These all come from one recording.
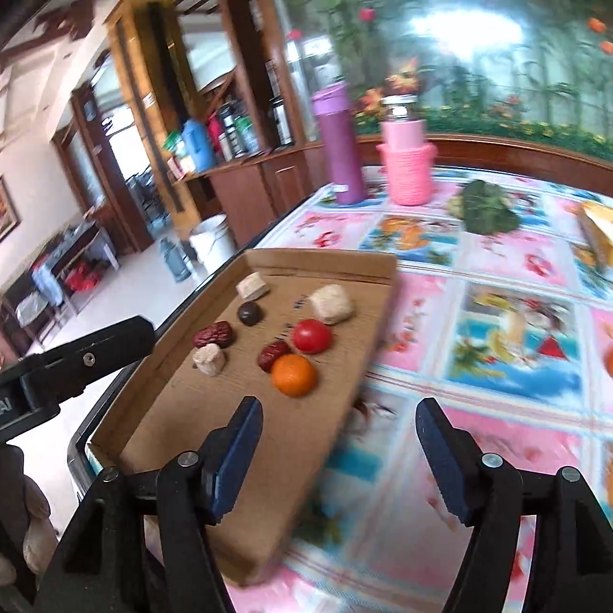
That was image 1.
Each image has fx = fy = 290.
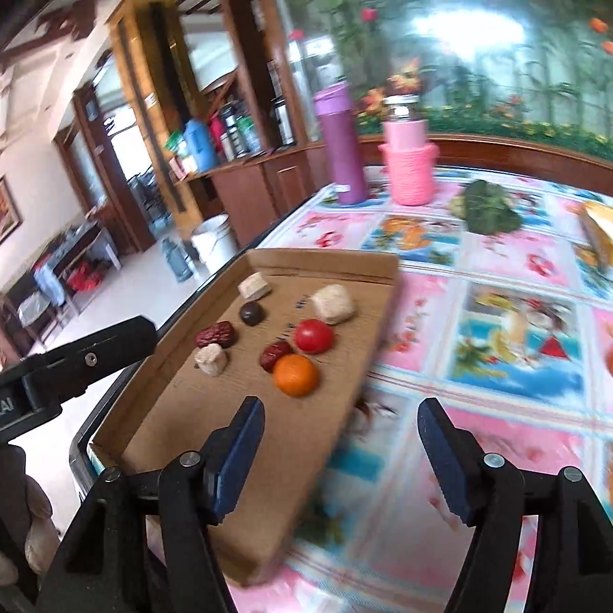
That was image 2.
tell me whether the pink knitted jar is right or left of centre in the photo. right
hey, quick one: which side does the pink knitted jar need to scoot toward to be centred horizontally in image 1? left
